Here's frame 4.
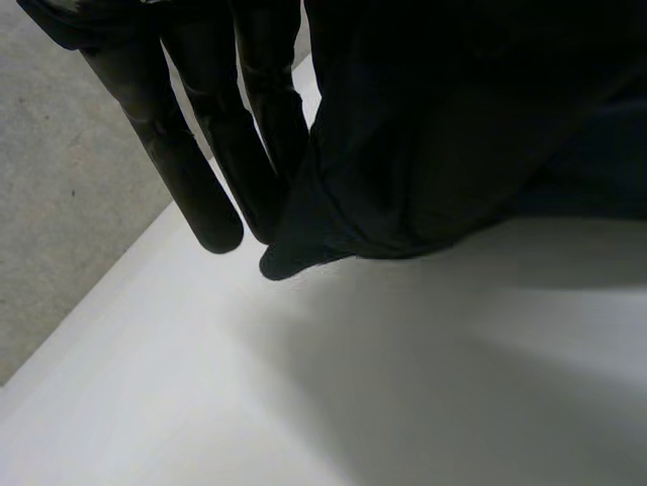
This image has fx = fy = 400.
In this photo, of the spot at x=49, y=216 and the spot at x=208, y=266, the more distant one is the spot at x=49, y=216.
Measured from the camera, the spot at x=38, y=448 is 318 mm away.
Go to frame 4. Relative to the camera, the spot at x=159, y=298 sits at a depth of 362 mm.
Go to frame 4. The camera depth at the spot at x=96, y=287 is 532 mm.
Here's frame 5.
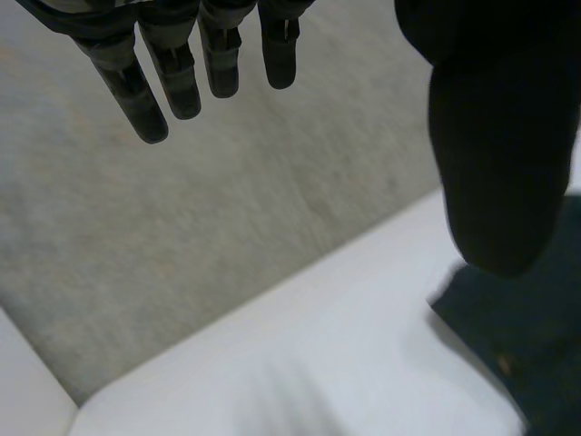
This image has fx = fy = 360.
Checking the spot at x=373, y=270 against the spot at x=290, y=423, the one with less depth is the spot at x=290, y=423.
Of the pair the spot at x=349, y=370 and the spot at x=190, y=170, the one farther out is the spot at x=190, y=170.
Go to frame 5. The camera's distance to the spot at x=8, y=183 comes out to 600 mm.
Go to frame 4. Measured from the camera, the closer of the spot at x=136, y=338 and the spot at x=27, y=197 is the spot at x=136, y=338.
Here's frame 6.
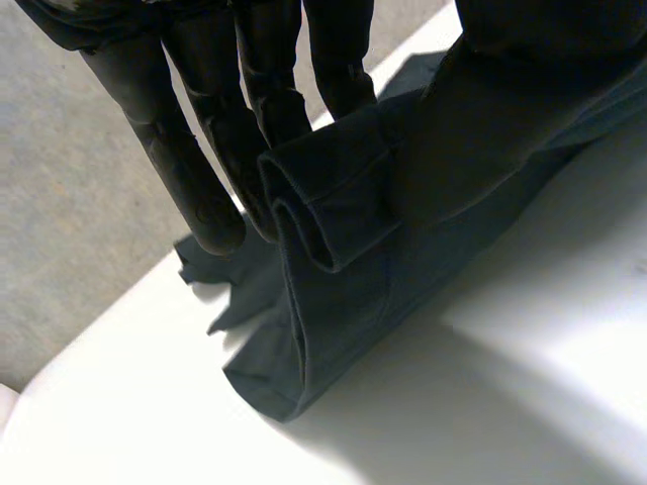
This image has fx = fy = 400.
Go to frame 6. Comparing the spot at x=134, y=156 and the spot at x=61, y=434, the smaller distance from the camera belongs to the spot at x=61, y=434.
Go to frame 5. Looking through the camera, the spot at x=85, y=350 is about 669 mm away.
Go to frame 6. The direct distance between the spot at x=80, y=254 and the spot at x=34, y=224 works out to 79 mm.
